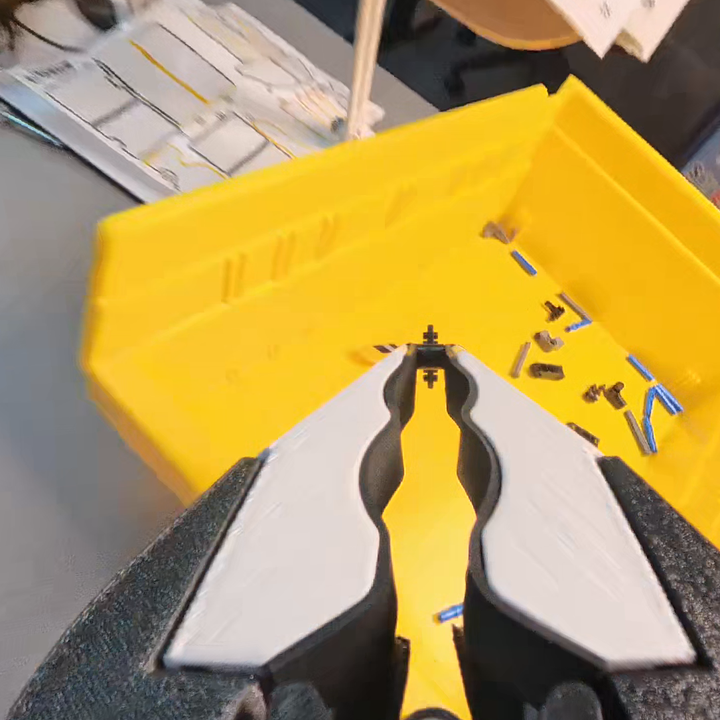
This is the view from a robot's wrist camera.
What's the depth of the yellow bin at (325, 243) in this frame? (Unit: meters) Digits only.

0.238

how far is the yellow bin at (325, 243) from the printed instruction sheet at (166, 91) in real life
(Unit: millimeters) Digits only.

161

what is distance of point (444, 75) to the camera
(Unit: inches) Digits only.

73.9

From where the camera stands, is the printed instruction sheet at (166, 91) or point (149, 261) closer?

point (149, 261)

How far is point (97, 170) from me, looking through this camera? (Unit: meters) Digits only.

0.308

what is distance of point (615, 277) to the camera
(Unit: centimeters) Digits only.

33.2

